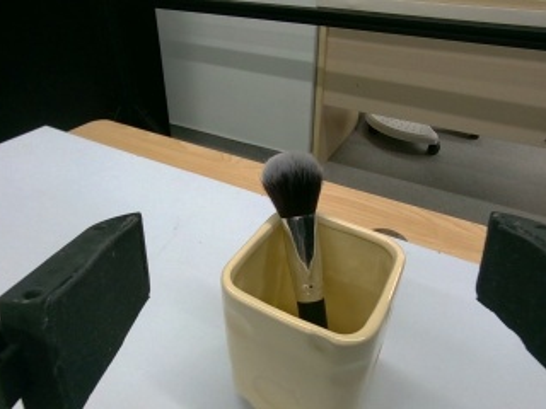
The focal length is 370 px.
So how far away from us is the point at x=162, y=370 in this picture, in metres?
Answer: It's 0.259 metres away.
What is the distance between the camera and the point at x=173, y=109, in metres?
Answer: 1.916 metres from the camera.
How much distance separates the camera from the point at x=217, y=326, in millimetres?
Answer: The depth is 289 millimetres.
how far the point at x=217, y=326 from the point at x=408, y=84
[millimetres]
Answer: They're about 1241 millimetres apart.
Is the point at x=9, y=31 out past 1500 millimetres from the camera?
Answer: no
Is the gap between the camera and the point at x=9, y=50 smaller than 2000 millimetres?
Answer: yes
